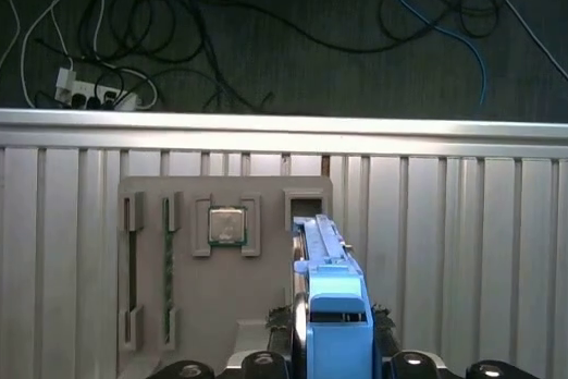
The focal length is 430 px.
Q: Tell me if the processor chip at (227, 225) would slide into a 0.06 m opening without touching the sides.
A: Yes
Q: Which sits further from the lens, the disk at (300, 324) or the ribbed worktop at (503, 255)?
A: The ribbed worktop
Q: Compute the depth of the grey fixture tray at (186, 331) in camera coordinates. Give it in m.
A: 0.418 m
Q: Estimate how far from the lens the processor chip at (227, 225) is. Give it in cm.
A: 40.6 cm
